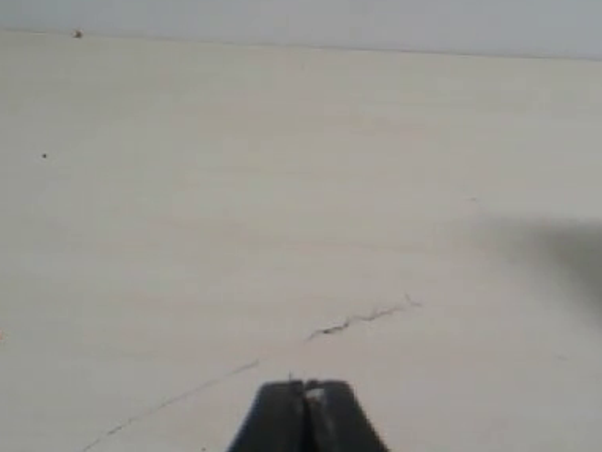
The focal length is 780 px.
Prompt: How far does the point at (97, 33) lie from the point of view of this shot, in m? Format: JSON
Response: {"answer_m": 0.681}

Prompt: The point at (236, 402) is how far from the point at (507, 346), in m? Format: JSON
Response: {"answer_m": 0.134}

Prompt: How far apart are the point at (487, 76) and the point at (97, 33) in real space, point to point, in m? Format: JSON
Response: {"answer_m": 0.336}

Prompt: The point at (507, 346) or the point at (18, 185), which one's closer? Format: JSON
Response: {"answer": "point at (507, 346)"}

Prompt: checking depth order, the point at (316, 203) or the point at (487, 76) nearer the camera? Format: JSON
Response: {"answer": "point at (316, 203)"}

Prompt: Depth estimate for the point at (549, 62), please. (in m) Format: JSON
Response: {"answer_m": 0.659}

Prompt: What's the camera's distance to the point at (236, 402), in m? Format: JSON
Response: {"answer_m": 0.344}

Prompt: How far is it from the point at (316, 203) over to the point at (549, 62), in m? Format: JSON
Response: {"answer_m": 0.297}

